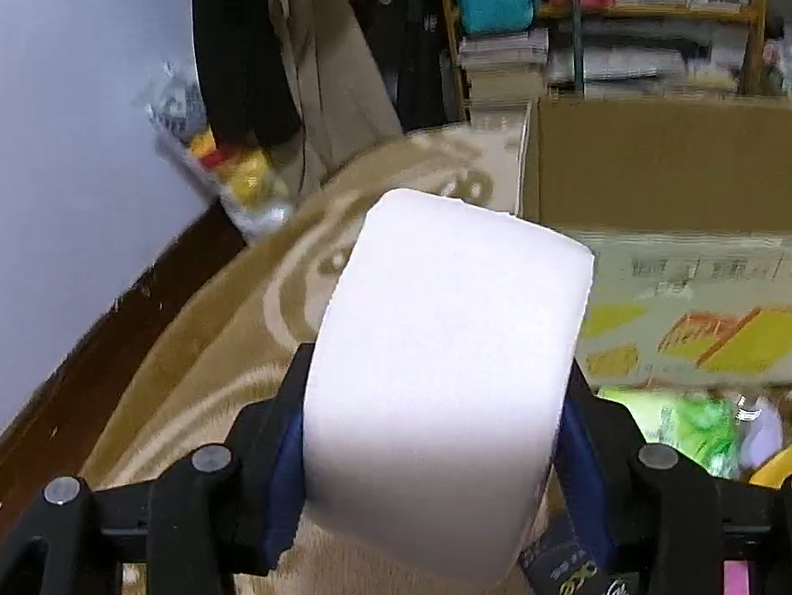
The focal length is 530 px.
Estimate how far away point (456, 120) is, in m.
1.218
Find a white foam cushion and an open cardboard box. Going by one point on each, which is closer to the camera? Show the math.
White foam cushion: at (450, 372), depth: about 9.0 cm
Open cardboard box: at (722, 194), depth: about 33.8 cm
Compare the depths: 9.0 < 33.8
Closer to the camera: white foam cushion
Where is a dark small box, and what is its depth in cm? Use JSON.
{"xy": [576, 594], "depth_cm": 16.6}
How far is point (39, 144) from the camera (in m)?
0.793
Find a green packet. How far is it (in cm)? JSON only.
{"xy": [680, 418], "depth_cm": 22.1}
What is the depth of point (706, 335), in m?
0.234
